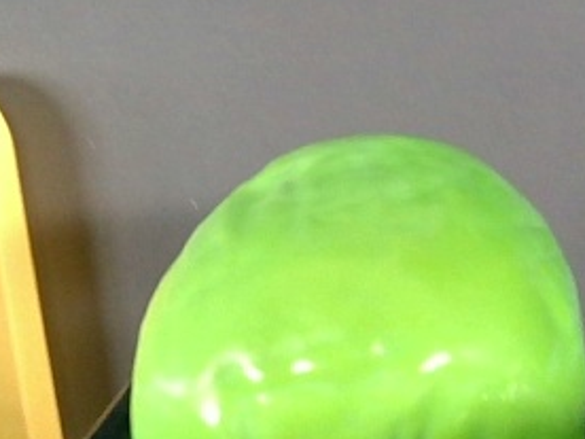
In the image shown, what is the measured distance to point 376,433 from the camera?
0.382ft

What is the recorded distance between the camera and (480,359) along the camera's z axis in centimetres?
11.6

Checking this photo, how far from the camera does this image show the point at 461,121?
1.140 ft

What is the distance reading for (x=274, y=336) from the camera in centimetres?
11.9

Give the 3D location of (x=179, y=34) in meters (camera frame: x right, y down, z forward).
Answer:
(-0.049, -0.081, 0.361)

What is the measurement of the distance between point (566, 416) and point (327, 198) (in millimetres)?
50

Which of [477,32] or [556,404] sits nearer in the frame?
[556,404]

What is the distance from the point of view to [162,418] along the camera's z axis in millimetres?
124

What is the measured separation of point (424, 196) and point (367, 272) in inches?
0.77

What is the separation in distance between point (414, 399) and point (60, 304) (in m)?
0.308

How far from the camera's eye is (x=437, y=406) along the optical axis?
11.5 centimetres

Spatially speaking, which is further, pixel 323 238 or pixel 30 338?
pixel 30 338

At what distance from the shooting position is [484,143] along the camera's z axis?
348mm

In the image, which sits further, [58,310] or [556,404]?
[58,310]

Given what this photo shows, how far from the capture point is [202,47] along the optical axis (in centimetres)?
36.0

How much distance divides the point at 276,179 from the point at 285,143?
21.8 centimetres

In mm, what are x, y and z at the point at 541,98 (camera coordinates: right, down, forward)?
(107, -51, 339)

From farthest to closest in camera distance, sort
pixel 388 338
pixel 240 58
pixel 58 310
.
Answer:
pixel 58 310 → pixel 240 58 → pixel 388 338

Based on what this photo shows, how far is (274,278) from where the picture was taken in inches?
4.89

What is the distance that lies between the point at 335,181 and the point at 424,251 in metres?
0.023

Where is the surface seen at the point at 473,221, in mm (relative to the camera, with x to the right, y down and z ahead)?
(29, 0, 130)

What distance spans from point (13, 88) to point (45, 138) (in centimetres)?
2.6

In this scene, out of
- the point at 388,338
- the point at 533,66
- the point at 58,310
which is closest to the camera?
the point at 388,338
